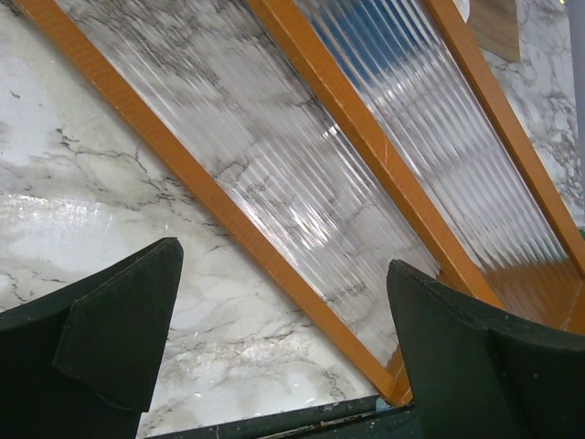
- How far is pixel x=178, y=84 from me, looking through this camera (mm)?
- approx. 301 millimetres
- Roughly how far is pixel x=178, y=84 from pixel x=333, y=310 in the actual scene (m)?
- approx. 0.253 metres
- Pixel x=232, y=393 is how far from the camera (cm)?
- approx. 30.0 centimetres
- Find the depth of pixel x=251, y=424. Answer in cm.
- approx. 30.8 centimetres
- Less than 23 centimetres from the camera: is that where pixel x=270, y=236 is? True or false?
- false
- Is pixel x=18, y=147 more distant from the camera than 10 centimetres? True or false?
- true
